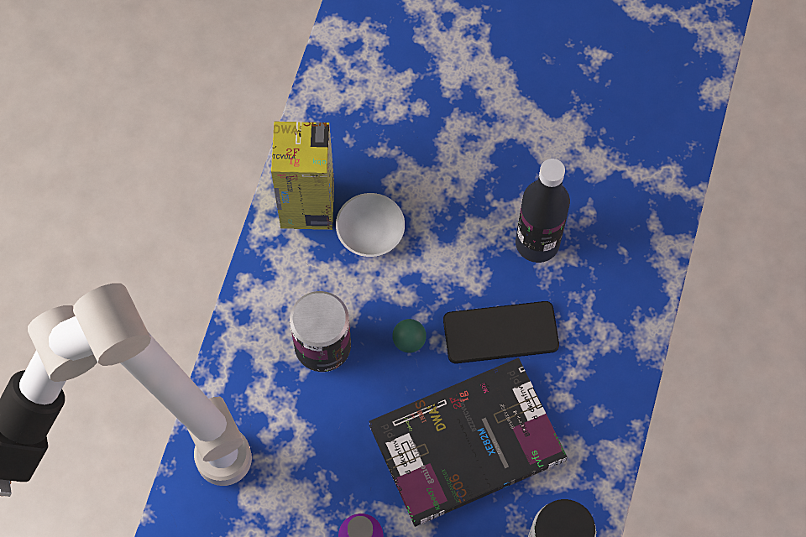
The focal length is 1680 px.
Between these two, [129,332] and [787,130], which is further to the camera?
[787,130]

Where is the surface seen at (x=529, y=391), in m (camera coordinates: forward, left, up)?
(2.155, -0.162, -0.157)

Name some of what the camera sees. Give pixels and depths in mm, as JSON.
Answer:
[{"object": "ball", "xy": [409, 336], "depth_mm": 2157}, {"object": "book", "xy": [467, 441], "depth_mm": 2130}]

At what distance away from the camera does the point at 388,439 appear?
2131mm

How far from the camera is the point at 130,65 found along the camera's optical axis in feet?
11.027

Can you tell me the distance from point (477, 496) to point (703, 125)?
0.615 metres

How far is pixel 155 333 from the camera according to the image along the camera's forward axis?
3.156m

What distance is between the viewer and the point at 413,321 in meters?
2.169

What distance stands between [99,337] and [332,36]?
0.917 m

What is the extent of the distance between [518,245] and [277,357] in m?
0.351

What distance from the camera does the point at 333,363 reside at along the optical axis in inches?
84.96

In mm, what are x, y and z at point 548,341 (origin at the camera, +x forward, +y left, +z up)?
(2191, -190, -96)

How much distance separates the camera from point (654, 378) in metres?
2.182

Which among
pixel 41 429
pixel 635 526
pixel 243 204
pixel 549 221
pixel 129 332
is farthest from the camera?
pixel 243 204

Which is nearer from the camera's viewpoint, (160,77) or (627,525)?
(627,525)

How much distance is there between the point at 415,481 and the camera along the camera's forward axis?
2.112 metres

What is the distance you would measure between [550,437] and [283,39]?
4.866ft

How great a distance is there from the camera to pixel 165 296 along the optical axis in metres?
3.183
